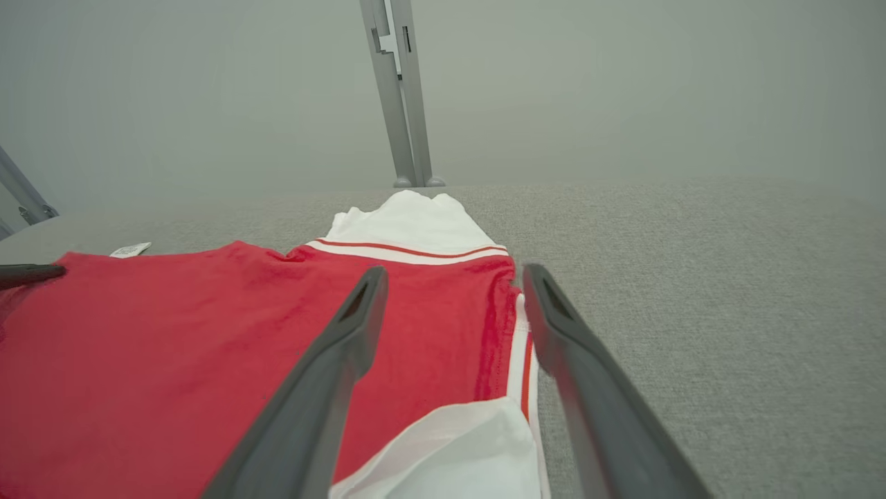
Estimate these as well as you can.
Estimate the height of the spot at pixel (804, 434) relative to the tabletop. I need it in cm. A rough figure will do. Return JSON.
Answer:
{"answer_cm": 0}
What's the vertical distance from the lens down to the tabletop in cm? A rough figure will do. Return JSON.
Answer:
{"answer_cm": 17}
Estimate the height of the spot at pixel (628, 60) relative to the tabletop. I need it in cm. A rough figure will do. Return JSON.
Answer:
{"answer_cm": 7}
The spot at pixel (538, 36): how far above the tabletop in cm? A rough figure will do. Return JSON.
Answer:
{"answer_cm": 11}
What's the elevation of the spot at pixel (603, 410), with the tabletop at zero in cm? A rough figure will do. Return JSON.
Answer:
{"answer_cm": 10}
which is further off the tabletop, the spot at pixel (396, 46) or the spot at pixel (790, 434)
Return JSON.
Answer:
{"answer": "spot at pixel (396, 46)"}
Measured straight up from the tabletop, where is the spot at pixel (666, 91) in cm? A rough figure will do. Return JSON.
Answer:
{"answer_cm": 2}
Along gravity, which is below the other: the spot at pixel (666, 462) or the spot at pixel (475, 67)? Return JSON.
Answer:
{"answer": "spot at pixel (475, 67)"}
